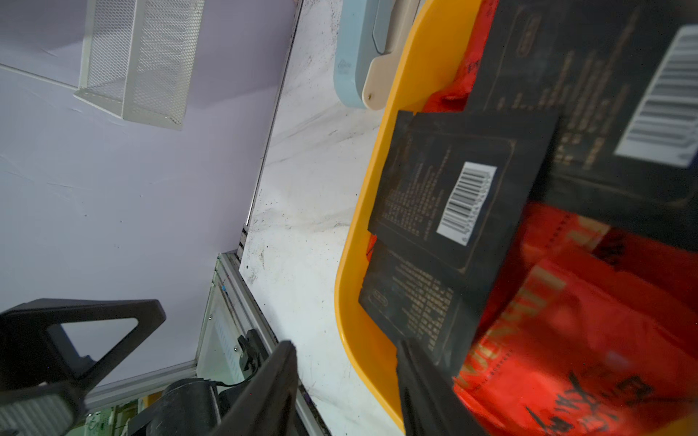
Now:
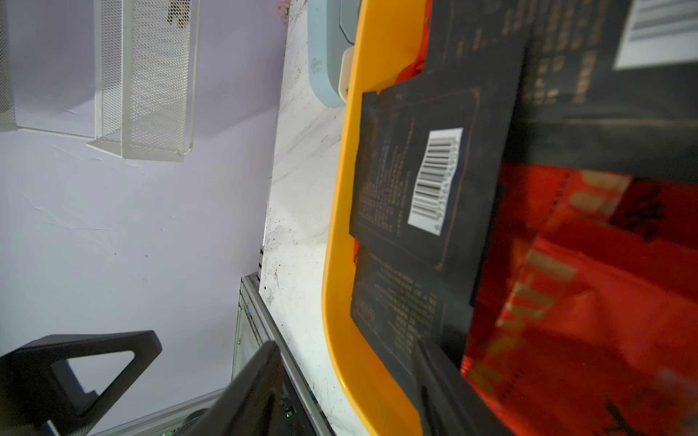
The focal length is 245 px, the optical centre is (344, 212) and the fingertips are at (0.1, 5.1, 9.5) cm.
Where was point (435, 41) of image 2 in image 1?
[479, 90]
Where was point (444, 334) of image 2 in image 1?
[456, 321]
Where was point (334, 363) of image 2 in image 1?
[343, 340]
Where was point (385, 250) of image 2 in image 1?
[408, 250]
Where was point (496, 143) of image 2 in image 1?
[524, 186]
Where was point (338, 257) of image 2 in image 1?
[355, 249]
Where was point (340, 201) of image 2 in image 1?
[365, 201]
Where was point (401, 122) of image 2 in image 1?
[436, 147]
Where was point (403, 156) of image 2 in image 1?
[436, 175]
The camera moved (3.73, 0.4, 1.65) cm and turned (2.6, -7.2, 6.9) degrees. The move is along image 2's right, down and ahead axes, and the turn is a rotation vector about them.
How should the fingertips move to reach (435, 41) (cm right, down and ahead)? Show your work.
In image 1: (479, 90)
Lens distortion: small
Corrected for the turn = (479, 90) rotated by (-2.6, 7.2, -6.9) degrees = (502, 77)
Shift in x = 502 - 435 = 67 px
Pixels from centre = 502 - 344 = 158 px
Depth = (focal length * move right - pixels from centre * move ahead) / shift = (245 * 3.73 - 158 * 1.65) / 67 = (913.85 - 260.7) / 67 = 653.15 / 67 = 9.7 cm
Right of the camera ≈ 3.6 cm
Down from the camera ≈ -6.4 cm
From the fingertips = (right, down, depth) - fingertips = (3.6, -6.4, 9.7) - (0.1, 5.1, 9.5) = (3.5, -11.5, 0.2) cm
If I closed now, would that point be between the fingertips? no
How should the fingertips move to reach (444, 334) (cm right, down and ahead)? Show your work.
In image 1: (456, 321)
Lens distortion: small
Corrected for the turn = (456, 321) rotated by (-2.6, 7.2, -6.9) degrees = (513, 326)
Shift in x = 513 - 444 = 69 px
Pixels from centre = 513 - 344 = 169 px
Depth = (focal length * move right - pixels from centre * move ahead) / shift = (245 * 3.73 - 169 * 1.65) / 69 = (913.85 - 278.85) / 69 = 635 / 69 = 9.2 cm
Right of the camera ≈ 3.8 cm
Down from the camera ≈ 4.3 cm
From the fingertips = (right, down, depth) - fingertips = (3.8, 4.3, 9.2) - (0.1, 5.1, 9.5) = (3.7, -0.8, -0.3) cm
If I closed now, would that point be between the fingertips? maybe
